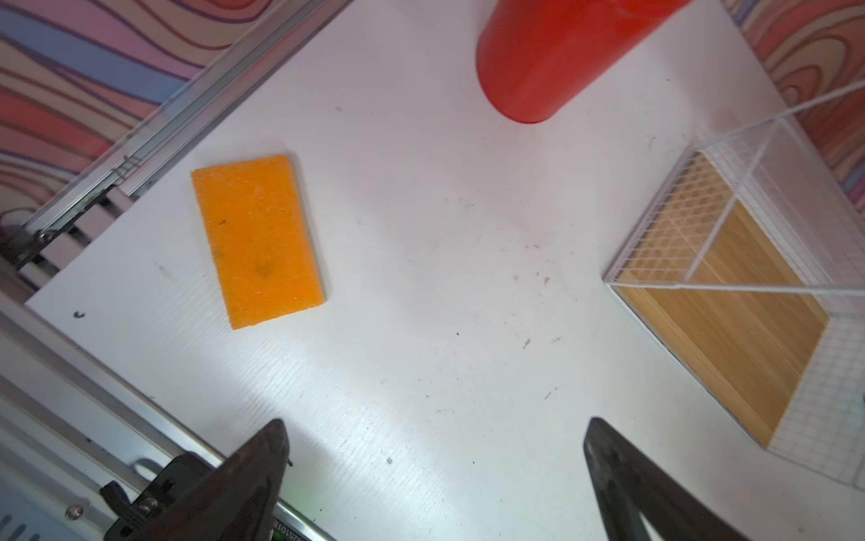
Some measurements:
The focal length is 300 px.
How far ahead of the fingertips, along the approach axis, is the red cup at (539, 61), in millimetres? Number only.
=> 211
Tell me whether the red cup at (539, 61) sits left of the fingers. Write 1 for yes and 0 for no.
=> 0
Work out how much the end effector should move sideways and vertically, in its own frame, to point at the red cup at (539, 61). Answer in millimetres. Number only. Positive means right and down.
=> 83, -115
